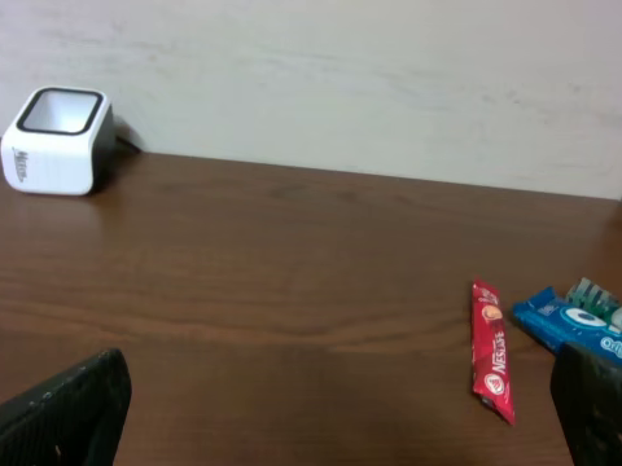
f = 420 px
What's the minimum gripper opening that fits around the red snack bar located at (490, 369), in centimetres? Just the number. 2.6
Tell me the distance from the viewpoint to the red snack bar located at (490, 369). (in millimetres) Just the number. 318
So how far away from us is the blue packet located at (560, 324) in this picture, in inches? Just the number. 13.8
